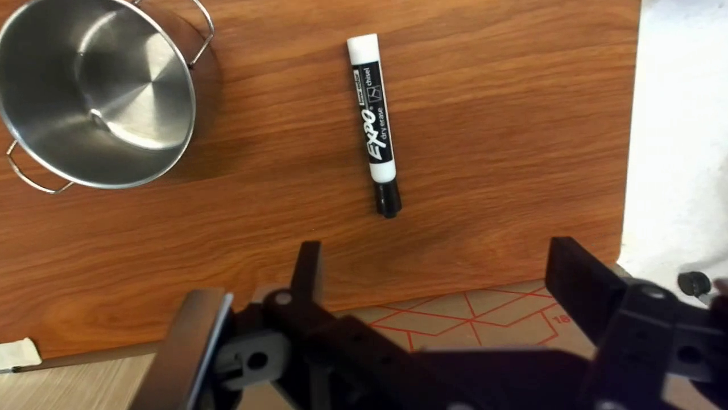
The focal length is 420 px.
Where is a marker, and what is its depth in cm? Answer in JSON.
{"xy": [362, 44], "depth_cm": 24.5}
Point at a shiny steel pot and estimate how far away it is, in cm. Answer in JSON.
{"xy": [102, 95], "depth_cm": 26.3}
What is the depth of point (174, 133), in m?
0.27
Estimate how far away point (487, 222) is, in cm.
31.0
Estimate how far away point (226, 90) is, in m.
0.27
